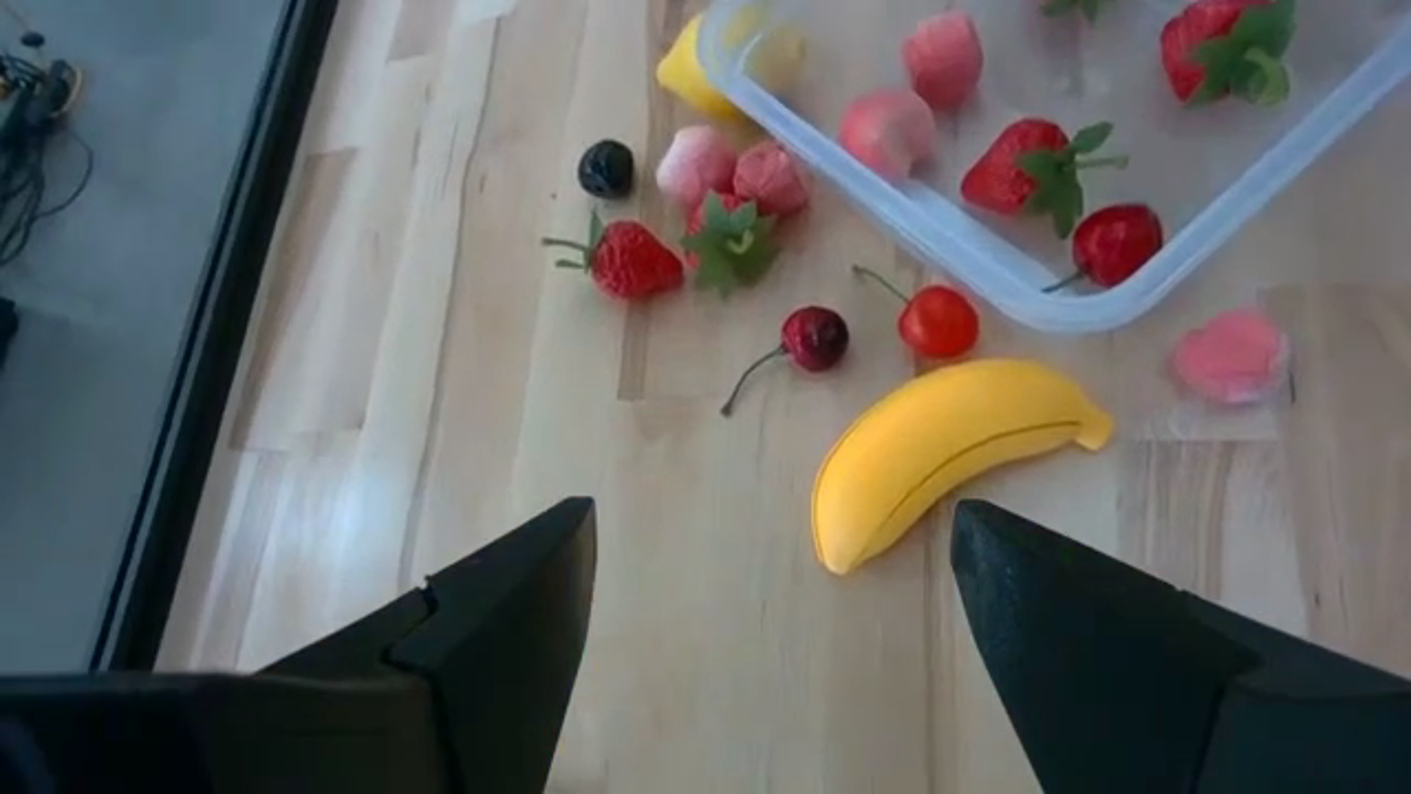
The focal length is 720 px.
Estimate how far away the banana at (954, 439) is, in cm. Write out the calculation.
Real span: about 8.6 cm
Endpoints: (812, 510), (1073, 381)
Span in the image = sqrt((1073 - 812)^2 + (510 - 381)^2) = 291 px
Distance = focal length * real span / span in the image = 720 * 8.6 / 291 = 21.3 cm
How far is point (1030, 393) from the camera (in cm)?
20.8
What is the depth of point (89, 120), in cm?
239.3
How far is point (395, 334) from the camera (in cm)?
33.9
